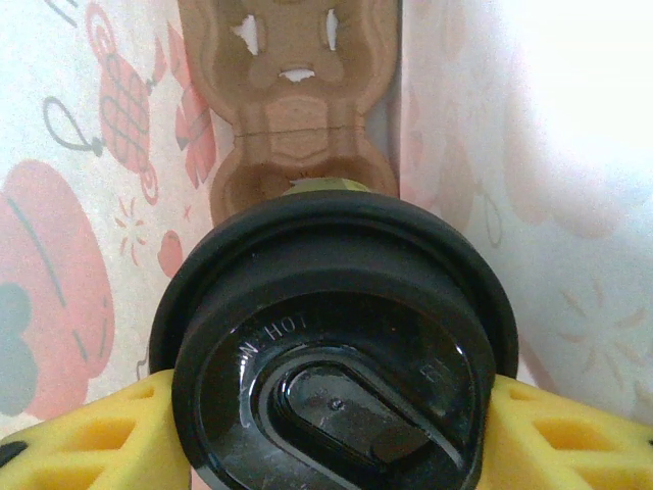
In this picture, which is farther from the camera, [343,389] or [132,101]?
[132,101]

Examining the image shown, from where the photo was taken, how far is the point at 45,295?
0.090 metres

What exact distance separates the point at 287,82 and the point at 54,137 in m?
0.163

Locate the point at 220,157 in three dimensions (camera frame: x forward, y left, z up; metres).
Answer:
(0.258, 0.069, 0.059)

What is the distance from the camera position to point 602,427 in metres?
0.068

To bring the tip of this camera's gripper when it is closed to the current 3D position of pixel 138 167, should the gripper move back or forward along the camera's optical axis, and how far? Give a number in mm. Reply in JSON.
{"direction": "forward", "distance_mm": 49}

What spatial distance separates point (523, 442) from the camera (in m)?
0.069

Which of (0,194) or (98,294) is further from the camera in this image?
(98,294)

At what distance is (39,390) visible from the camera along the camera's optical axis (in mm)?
85

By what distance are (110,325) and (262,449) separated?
62 mm

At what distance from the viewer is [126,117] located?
0.439 ft

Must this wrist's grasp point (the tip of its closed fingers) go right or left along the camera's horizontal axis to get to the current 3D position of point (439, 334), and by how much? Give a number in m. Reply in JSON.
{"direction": "right", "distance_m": 0.020}

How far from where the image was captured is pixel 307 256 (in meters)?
0.076

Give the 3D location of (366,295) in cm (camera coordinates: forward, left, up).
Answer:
(7.6, -0.7, -0.9)

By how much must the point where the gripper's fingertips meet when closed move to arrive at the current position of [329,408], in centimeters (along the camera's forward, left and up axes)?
(-0.9, 0.1, 0.1)

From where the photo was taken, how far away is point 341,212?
8.3 centimetres

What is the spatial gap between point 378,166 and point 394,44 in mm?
65

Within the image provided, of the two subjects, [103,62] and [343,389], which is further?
[103,62]

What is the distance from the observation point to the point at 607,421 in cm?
6.9

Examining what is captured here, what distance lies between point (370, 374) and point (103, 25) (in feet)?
0.418

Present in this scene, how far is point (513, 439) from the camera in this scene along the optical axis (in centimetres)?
7.3

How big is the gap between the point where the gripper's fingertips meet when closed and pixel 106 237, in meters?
0.082

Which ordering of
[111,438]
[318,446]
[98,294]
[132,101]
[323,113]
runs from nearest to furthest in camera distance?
[111,438]
[318,446]
[98,294]
[132,101]
[323,113]

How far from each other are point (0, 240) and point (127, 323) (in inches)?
2.16

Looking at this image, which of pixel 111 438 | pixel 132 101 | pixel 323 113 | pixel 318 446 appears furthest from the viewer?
pixel 323 113

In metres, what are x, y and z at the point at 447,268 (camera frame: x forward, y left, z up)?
(0.086, -0.026, -0.004)

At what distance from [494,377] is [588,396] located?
20 mm
